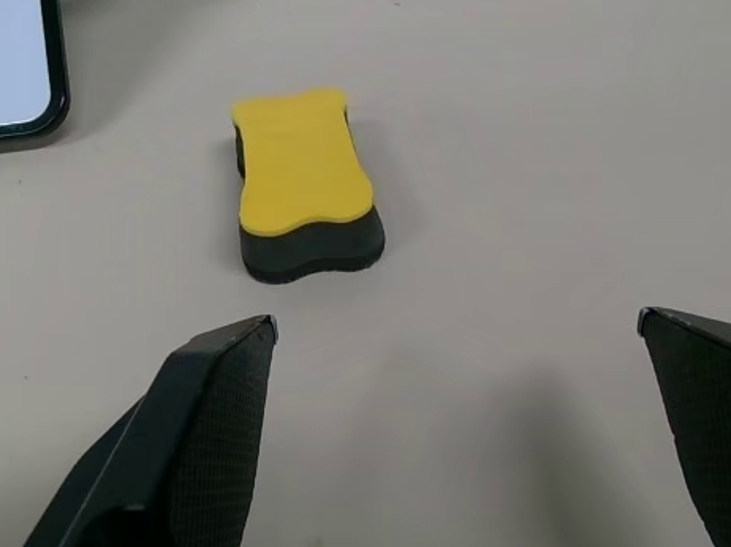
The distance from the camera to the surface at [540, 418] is 5.1in.
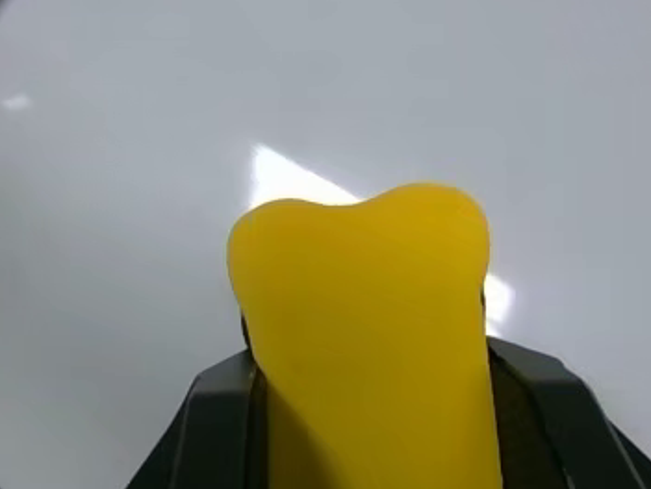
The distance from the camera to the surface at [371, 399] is 3.4in.
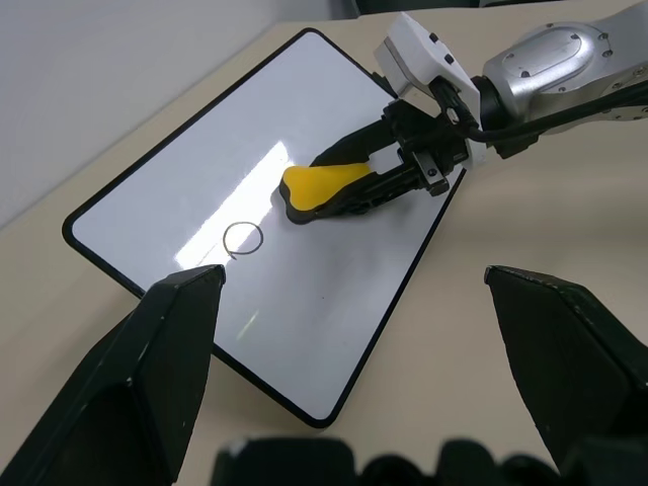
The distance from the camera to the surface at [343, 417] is 9.9in.
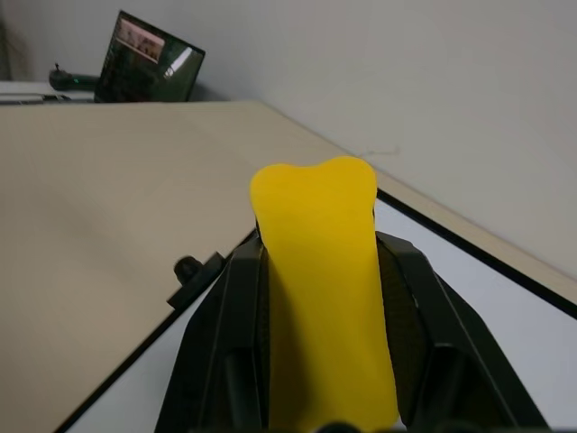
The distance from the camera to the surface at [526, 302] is 4.6in.
